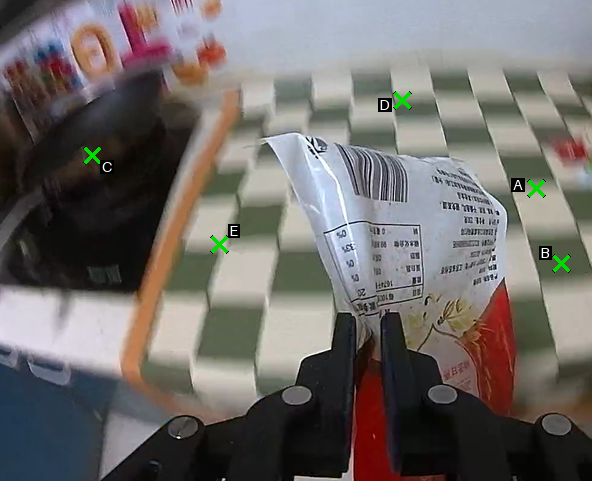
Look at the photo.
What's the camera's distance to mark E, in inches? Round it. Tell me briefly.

Its depth is about 19 inches.

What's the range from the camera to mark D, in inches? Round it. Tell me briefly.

23 inches, roughly.

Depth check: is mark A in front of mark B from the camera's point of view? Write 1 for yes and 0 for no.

0

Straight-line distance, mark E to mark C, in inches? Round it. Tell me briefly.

approx 9 inches

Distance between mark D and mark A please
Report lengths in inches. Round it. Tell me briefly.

Around 11 inches.

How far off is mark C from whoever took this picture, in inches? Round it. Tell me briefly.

I'd estimate 18 inches.

